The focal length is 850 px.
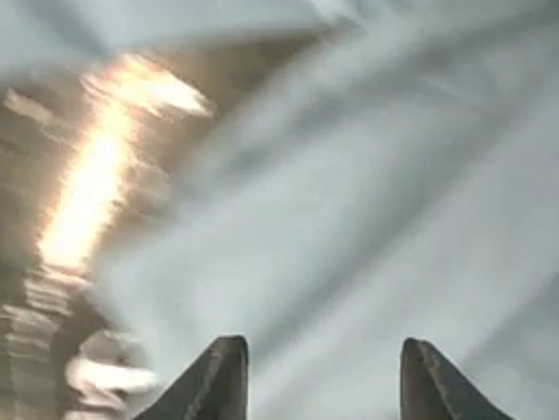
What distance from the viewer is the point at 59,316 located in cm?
32.5

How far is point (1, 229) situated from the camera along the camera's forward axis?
1.061 feet

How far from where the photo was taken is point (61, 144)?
308 millimetres

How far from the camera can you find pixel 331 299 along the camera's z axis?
28.4cm

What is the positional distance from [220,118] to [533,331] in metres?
0.125

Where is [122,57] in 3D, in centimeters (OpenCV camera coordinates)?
(-5.2, -5.1, 29.4)

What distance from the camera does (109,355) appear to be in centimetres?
32.3

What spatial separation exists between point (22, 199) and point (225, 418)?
0.730ft

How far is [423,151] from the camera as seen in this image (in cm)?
25.8

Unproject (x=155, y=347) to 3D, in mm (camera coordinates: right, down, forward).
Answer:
(-45, 51, 316)

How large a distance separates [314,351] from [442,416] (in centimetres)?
19.2

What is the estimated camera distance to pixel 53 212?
0.316 meters

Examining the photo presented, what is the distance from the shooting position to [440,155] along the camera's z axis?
0.255 metres

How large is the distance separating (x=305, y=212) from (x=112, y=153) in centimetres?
7.4

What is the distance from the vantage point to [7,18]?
0.922ft

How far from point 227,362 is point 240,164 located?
0.164 metres

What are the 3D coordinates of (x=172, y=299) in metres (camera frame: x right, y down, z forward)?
(-0.038, 0.032, 0.309)
